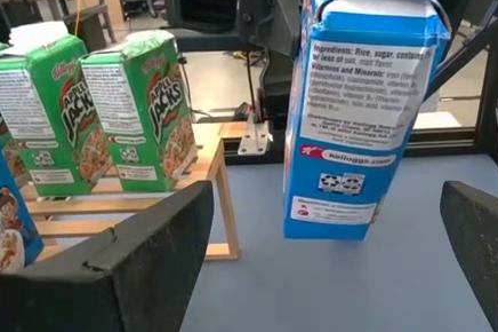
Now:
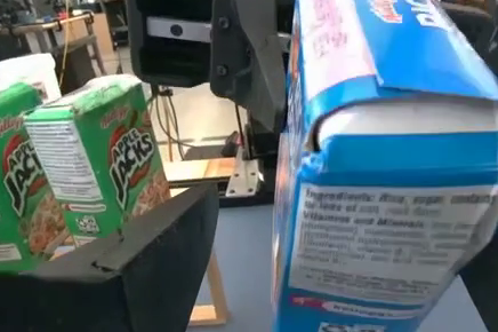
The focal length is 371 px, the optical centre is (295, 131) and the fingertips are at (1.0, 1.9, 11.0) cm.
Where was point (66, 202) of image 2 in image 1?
[113, 134]
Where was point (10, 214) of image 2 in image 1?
[66, 144]
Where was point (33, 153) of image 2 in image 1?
[82, 95]
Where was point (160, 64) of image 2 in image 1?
[196, 13]
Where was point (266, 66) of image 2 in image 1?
[285, 8]
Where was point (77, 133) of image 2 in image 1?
[124, 75]
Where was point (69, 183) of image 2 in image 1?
[116, 118]
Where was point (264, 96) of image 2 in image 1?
[283, 31]
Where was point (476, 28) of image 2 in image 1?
out of view
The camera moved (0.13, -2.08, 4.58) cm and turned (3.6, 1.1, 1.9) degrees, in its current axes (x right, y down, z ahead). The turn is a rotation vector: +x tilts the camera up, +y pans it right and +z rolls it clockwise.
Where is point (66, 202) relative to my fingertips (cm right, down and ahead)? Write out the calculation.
Same point in image 1: (113, 134)
Lens distortion: small
Corrected for the turn = (113, 134) rotated by (-3.6, -1.1, -1.9) degrees = (104, 164)
Parallax in x = 104 - 66 = 38 px
Pixels from centre = 104 - 295 = -191 px
Depth = (focal length * move right - pixels from centre * move ahead) / parallax = (371 * 0.13 - (-191) * 4.58) / 38 = (48.23 - (-874.78)) / 38 = 923.01 / 38 = 24.3 cm
Right of the camera ~ -15.2 cm
Down from the camera ~ 4.6 cm
From the fingertips = (right, down, depth) - fingertips = (-15.2, 4.6, 24.3) - (1.0, 1.9, 11.0) = (-16.2, 2.7, 13.3) cm
If I closed now, would that point be between the fingertips? no
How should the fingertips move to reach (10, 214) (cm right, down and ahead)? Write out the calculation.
Same point in image 1: (66, 144)
Lens distortion: small
Corrected for the turn = (66, 144) rotated by (-3.6, -1.1, -1.9) degrees = (56, 176)
Parallax in x = 56 - 10 = 46 px
Pixels from centre = 56 - 295 = -239 px
Depth = (focal length * move right - pixels from centre * move ahead) / parallax = (371 * 0.13 - (-239) * 4.58) / 46 = (48.23 - (-1094.62)) / 46 = 1142.85 / 46 = 24.8 cm
Right of the camera ~ -19.3 cm
Down from the camera ~ 5.6 cm
From the fingertips = (right, down, depth) - fingertips = (-19.3, 5.6, 24.8) - (1.0, 1.9, 11.0) = (-20.3, 3.7, 13.8) cm
If I closed now, would that point be between the fingertips? no
